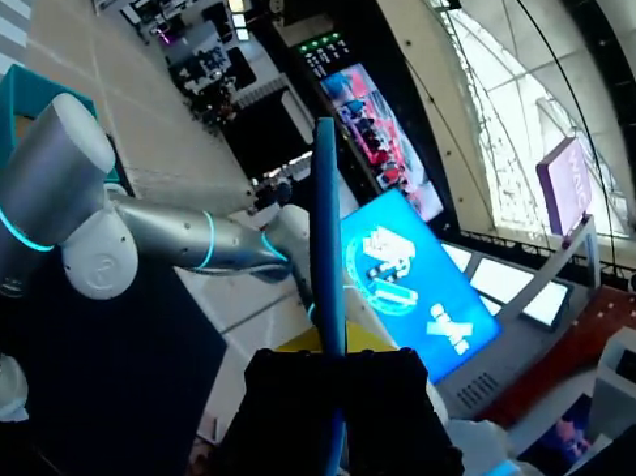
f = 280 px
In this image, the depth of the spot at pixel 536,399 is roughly 138 centimeters.
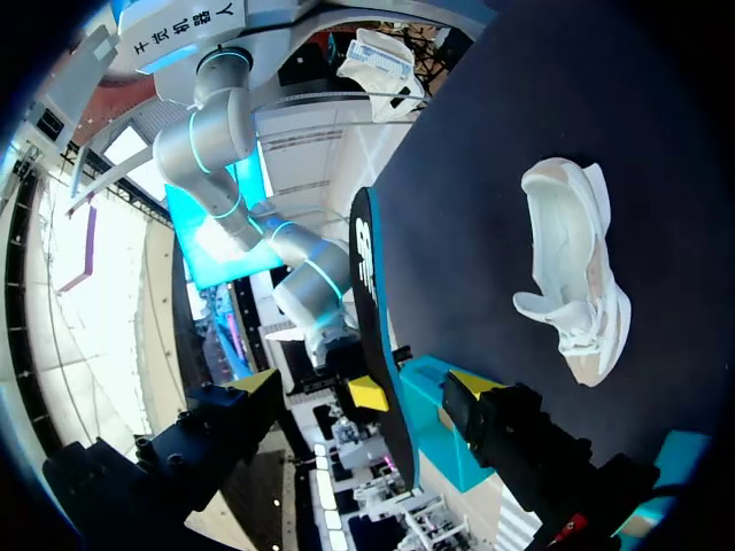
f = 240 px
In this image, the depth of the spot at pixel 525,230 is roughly 32 centimeters.
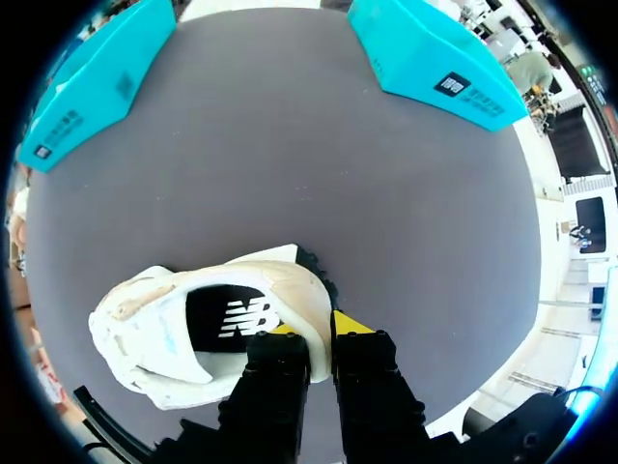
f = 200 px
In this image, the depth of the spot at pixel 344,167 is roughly 23 centimeters.
